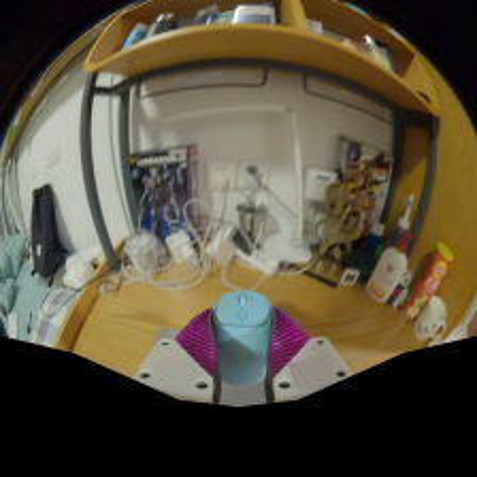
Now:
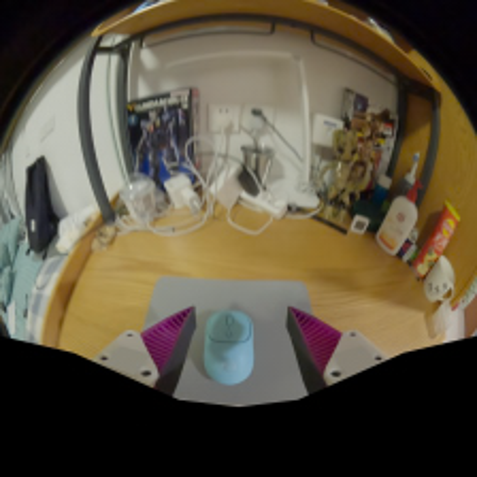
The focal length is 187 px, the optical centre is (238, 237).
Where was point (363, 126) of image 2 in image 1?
[356, 176]
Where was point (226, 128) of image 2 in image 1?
[224, 186]
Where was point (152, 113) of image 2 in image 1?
[152, 170]
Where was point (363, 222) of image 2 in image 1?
[352, 275]
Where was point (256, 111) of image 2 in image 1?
[251, 169]
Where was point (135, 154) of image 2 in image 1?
[138, 207]
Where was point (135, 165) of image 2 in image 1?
[138, 218]
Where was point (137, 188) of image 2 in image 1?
[140, 243]
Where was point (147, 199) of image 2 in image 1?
[150, 254]
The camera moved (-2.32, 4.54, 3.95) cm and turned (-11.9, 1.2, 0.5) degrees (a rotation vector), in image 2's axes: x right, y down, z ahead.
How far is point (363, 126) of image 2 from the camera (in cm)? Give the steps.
Match in image 1: (356, 176)
Lens distortion: too large to triangulate
Estimated depth: about 35.5 cm
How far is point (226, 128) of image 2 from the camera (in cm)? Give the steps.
Match in image 1: (224, 186)
Lens distortion: too large to triangulate
Estimated depth: about 45.5 cm
